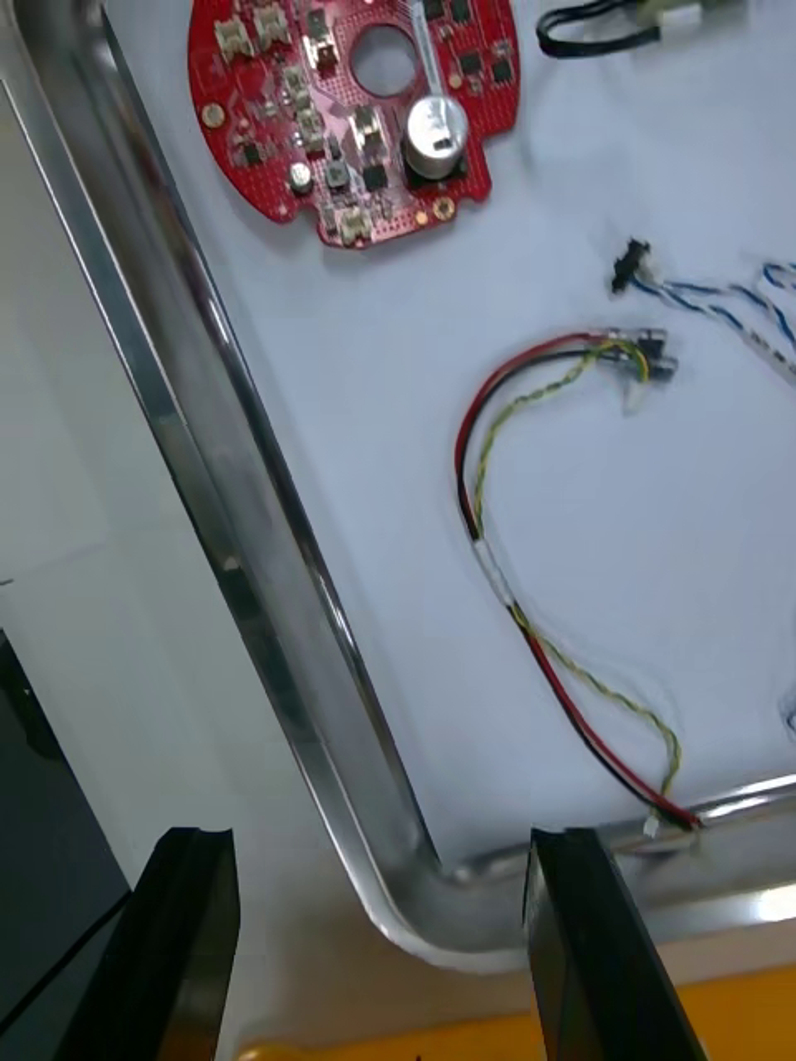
Please work out how wide the metal cylinder at pixel (x=435, y=138) is. Answer in cm. 1.6 centimetres.
